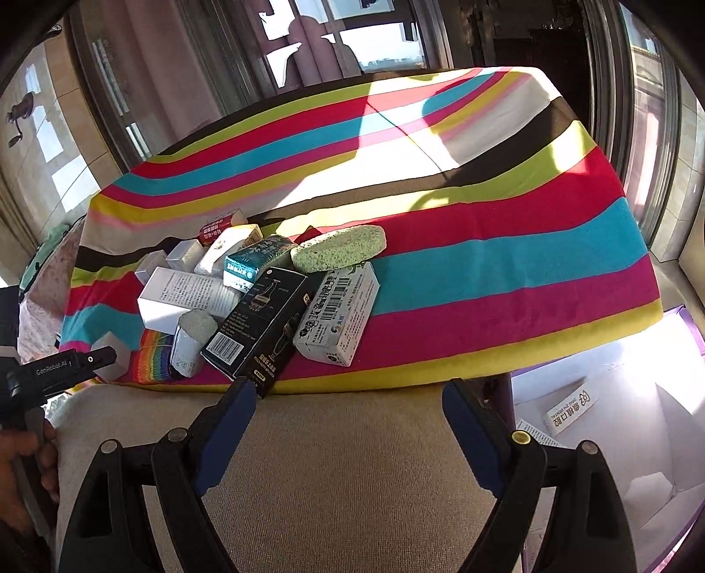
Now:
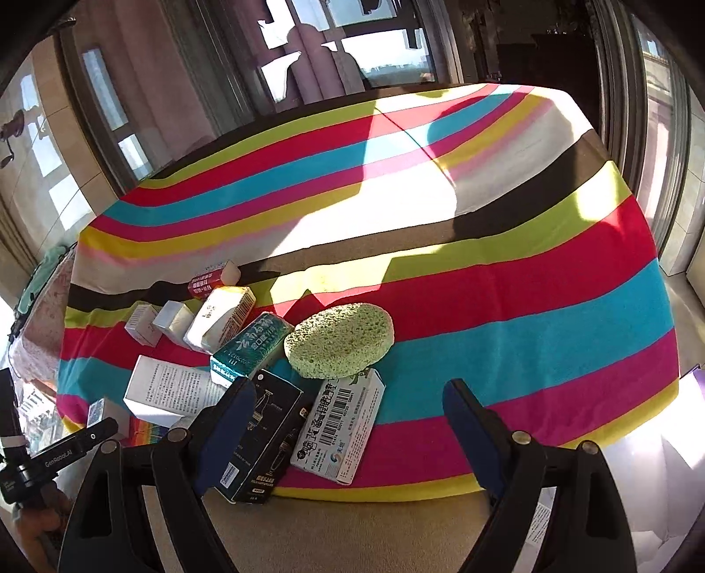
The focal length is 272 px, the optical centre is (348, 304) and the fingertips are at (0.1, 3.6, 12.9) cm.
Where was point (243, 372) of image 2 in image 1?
[254, 266]
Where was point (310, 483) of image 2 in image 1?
[310, 371]
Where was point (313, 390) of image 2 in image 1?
[315, 281]
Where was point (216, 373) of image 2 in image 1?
[228, 272]
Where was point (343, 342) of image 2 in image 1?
[343, 242]
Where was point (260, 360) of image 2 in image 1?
[270, 260]
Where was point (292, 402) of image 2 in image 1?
[297, 284]
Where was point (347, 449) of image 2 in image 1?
[347, 322]
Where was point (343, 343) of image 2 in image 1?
[342, 242]
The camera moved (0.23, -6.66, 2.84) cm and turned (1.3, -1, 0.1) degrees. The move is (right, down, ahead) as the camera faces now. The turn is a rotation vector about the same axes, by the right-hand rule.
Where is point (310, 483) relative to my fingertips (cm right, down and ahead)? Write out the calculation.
In image 1: (310, 371)
Lens distortion: too large to triangulate
Estimated depth ≈ 14.6 cm
Right of the camera ≈ -2.4 cm
Down from the camera ≈ 11.5 cm
From the fingertips = (right, down, depth) − fingertips = (-2.4, 11.5, 14.6) − (0.1, 3.6, 12.9) = (-2.5, 7.9, 1.7) cm
If I closed now, would that point be between the fingertips? no
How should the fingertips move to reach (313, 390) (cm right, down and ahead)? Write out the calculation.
In image 1: (315, 281)
Lens distortion: small
Corrected for the turn = (315, 281) rotated by (-1.3, 1, -0.1) degrees = (320, 287)
Shift in y = 287 − 390 = -103 px
Pixels from centre = 287 − 304 = -17 px
Depth = (focal length × move down − pixels from centre × move ahead) ÷ shift = (272 × (-6.66) − (-17) × 2.84) ÷ (-103) = (-1811.52 − (-48.28)) ÷ (-103) = -1763.24 ÷ (-103) = 17.1 cm
Right of the camera ≈ -2.3 cm
Down from the camera ≈ 5.7 cm
From the fingertips = (right, down, depth) − fingertips = (-2.3, 5.7, 17.1) − (0.1, 3.6, 12.9) = (-2.4, 2.1, 4.2) cm
If I closed now, would that point be between the fingertips? no
